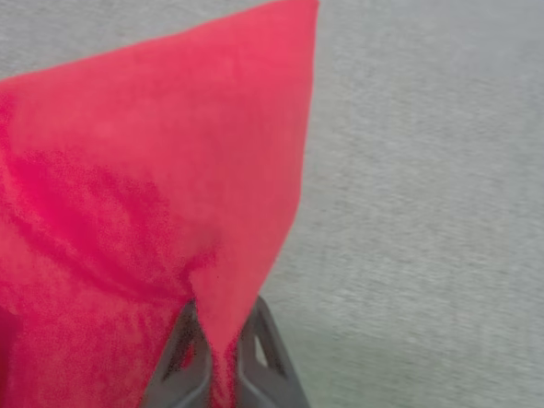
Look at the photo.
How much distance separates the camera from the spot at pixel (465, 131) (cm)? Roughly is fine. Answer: 24 centimeters.
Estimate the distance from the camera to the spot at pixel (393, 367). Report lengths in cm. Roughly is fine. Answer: 18 centimeters.
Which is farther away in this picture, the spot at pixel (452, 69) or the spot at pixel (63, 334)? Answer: The spot at pixel (452, 69).
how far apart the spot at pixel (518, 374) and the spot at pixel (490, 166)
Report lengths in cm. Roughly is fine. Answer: 10 centimeters.
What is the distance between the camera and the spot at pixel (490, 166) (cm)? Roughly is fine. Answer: 23 centimeters.
